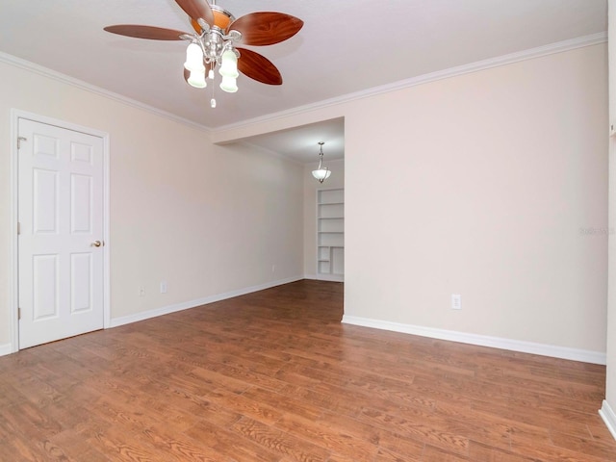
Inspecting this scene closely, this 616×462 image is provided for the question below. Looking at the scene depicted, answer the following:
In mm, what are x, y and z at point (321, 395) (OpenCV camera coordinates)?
(90, 1057, 1847)

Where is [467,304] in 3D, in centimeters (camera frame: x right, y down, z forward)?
(149, 69, 269)

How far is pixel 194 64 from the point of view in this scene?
1.50 metres

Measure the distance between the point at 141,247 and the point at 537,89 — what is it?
4.37m

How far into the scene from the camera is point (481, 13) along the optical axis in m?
2.01

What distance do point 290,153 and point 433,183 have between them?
337 centimetres

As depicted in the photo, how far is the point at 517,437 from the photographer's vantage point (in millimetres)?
1464

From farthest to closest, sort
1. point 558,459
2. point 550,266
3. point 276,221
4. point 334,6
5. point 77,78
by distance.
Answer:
point 276,221, point 77,78, point 550,266, point 334,6, point 558,459

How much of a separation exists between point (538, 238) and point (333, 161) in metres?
4.34

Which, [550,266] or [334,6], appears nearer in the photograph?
[334,6]

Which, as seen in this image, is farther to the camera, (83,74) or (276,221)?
(276,221)

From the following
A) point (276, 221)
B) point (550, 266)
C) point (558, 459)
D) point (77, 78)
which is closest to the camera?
point (558, 459)

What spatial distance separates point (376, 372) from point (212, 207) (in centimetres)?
329

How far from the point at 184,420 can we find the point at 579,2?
142 inches

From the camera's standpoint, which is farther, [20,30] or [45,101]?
[45,101]

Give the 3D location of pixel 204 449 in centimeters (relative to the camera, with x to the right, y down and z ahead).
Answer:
(-50, 106, 139)

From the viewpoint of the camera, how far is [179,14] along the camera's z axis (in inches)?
79.4

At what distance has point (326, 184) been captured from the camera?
20.8 feet

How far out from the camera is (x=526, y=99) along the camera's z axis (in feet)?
8.14

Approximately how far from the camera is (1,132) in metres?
2.47

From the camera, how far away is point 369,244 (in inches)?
125

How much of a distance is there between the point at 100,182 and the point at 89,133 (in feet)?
1.69

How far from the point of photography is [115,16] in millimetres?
2041
